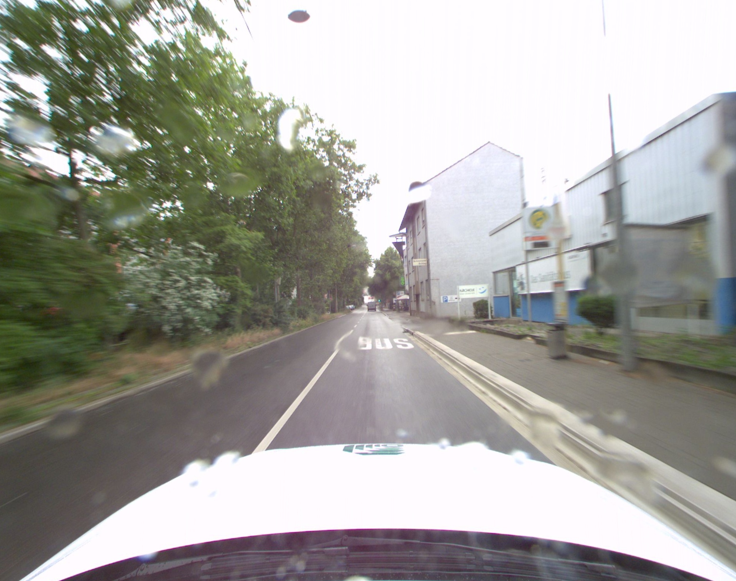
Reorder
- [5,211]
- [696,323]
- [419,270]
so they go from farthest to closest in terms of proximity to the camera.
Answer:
[419,270]
[696,323]
[5,211]

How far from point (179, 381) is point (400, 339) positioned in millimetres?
9563

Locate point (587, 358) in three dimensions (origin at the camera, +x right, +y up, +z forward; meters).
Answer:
(4.44, -1.38, 7.46)

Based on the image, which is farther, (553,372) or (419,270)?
(419,270)

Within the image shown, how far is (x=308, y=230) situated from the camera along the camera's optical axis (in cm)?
2781

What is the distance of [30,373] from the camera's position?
6.05m

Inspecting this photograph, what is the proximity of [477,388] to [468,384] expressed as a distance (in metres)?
0.27

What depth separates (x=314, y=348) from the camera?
13.6 m

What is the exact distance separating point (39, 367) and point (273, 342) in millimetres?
10341

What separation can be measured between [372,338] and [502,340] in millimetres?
6727

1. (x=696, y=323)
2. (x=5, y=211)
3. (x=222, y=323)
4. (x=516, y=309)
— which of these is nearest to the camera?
(x=5, y=211)

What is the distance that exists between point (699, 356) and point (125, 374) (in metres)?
10.1

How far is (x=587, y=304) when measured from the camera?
8735 mm

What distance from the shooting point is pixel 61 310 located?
653cm

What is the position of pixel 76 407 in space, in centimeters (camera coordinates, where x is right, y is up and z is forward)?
(-447, -179, 563)

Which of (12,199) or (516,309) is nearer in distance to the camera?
(12,199)

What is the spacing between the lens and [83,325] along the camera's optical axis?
6.81m

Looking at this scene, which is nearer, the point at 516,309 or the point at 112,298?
the point at 112,298

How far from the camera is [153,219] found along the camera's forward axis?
1332 centimetres

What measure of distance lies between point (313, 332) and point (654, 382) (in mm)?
17836

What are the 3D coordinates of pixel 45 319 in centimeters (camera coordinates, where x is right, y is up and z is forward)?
(-580, -53, 665)

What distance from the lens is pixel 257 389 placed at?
22.9ft

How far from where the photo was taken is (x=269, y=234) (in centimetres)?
2337
